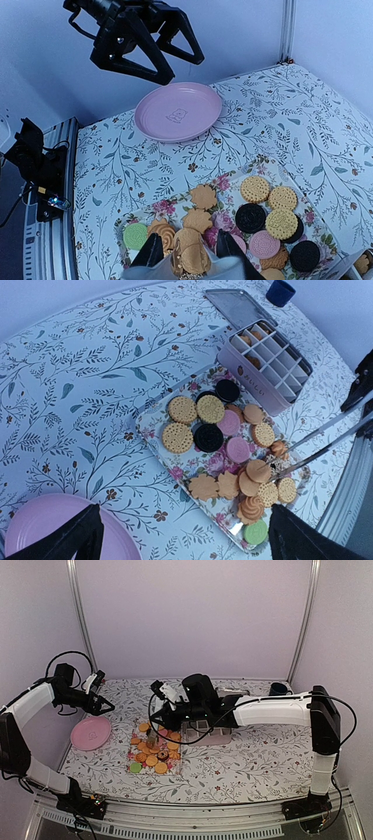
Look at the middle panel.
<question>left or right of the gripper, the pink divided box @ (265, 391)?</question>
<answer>Right, I think.</answer>
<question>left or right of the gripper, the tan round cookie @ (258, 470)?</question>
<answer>Right, I think.</answer>
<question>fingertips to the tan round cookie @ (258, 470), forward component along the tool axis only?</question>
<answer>Looks like 16.9 cm.</answer>
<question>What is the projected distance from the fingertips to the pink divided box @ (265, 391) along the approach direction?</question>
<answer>26.8 cm in the pointing direction.</answer>
